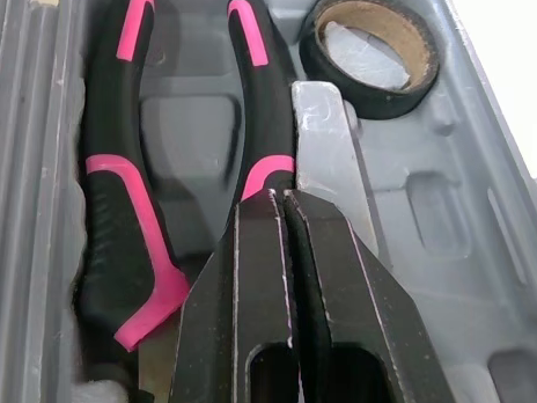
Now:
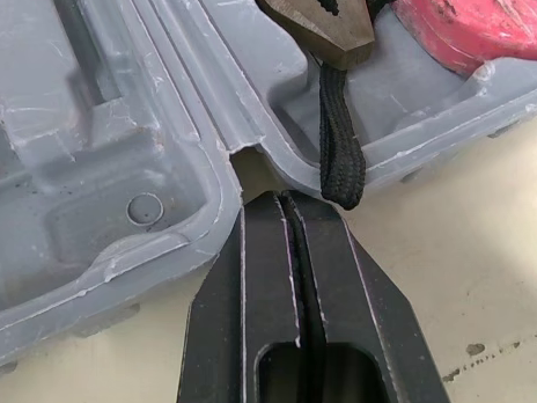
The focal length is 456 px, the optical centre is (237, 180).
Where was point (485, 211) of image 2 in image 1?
out of view
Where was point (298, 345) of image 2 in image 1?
on the gripper
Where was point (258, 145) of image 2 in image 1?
out of view
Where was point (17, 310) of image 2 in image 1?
out of view
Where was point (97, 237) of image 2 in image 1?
out of view
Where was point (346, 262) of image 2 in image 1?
on the gripper
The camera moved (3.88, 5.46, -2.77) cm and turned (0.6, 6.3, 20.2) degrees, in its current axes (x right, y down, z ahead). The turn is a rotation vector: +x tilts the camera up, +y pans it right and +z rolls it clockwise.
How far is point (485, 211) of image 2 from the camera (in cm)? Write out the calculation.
Match in image 1: out of view, so can't triangulate
Estimated depth ~ 12.4 cm
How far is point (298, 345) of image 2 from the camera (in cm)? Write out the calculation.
Match in image 1: it moves with the camera, so can't triangulate
Estimated depth ~ 5.6 cm
